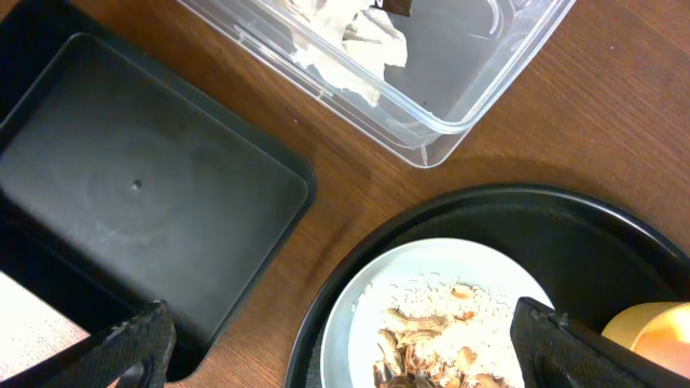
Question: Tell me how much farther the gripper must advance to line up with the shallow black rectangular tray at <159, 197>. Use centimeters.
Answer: approximately 19.1 centimeters

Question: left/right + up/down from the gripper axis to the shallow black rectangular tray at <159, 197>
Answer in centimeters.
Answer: left: 15.7 centimeters / down: 5.9 centimeters

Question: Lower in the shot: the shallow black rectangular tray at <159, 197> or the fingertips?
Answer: the fingertips

